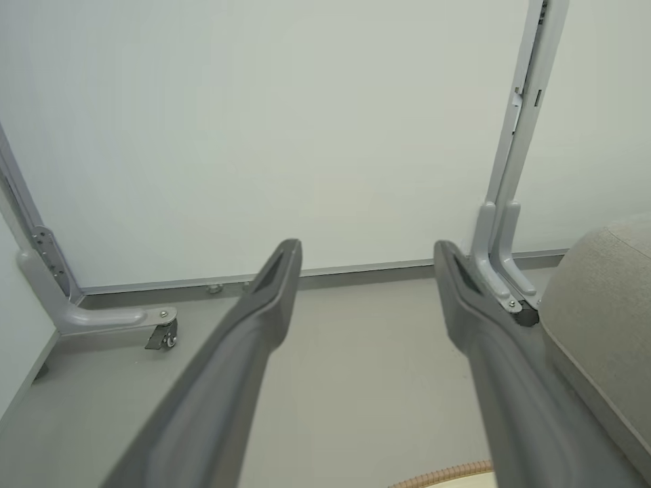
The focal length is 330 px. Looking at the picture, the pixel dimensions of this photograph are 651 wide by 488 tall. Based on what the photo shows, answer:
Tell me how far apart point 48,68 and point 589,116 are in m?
1.053

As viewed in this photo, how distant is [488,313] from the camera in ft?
0.254

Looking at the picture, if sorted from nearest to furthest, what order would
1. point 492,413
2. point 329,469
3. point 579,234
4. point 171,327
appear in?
point 492,413 < point 329,469 < point 171,327 < point 579,234

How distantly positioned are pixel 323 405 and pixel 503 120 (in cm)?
68.2

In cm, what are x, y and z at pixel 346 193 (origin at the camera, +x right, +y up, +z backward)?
(4.8, 11.1, -72.0)

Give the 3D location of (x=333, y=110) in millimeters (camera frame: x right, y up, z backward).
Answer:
(18, 255, -628)

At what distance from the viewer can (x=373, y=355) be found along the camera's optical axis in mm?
694

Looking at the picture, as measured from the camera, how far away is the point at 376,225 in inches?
30.39

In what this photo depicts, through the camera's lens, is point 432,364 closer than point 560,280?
No

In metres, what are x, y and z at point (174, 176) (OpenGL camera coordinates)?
(-0.288, 0.131, -0.663)

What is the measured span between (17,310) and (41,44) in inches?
16.79

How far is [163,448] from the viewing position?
0.054 metres

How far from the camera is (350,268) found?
0.828m

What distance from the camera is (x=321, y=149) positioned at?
2.179 ft

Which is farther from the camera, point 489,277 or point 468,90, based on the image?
point 489,277

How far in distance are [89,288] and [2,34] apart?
1.627ft

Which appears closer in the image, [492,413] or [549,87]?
[492,413]

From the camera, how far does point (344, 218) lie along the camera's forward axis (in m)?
0.752

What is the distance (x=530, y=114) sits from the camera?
2.194 ft

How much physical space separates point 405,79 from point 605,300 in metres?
0.507

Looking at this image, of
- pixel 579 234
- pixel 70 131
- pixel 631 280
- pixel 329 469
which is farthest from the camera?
pixel 579 234

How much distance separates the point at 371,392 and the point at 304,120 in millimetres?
531

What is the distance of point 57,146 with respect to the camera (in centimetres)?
61.2
